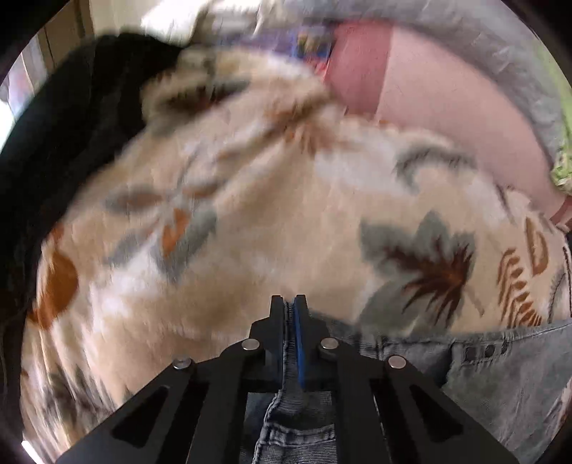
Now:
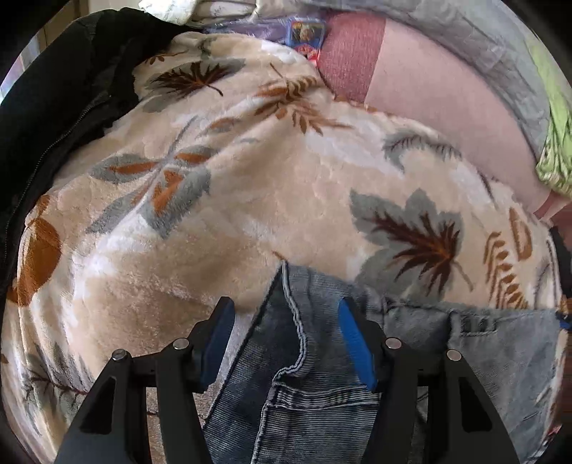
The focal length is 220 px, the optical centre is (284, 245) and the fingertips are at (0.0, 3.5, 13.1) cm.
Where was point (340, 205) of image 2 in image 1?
[349, 236]
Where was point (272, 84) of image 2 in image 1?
[278, 107]
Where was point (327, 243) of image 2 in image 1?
[335, 277]
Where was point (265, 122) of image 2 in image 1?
[273, 149]
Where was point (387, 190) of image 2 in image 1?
[398, 215]
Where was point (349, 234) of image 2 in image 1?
[358, 267]
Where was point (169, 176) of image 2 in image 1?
[177, 214]
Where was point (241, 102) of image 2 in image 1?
[248, 127]
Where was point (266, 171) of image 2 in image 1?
[274, 205]
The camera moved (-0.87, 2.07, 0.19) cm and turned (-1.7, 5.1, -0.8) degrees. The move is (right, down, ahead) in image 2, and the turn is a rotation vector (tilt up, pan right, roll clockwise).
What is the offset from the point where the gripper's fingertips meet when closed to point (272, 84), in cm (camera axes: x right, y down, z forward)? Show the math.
Same point in image 1: (278, 107)
Lens distortion: too large to triangulate
Depth by eye ≈ 21.8 cm
Right of the camera ≈ -1.6 cm
Down from the camera ≈ -19.9 cm
Offset = (right, down, depth) - fingertips = (-1.6, -19.9, 21.8) - (0.0, 3.5, 13.1) = (-1.6, -23.4, 8.7) cm
If I closed now, would that point be between the fingertips? no
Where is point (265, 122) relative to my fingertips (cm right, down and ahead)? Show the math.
Same point in image 1: (273, 149)
Lens distortion: too large to triangulate
Depth by eye ≈ 18.3 cm
Right of the camera ≈ -1.8 cm
Down from the camera ≈ -11.5 cm
Offset = (right, down, depth) - fingertips = (-1.8, -11.5, 18.3) - (0.0, 3.5, 13.1) = (-1.8, -15.0, 5.2) cm
If I closed now, would that point be between the fingertips? no
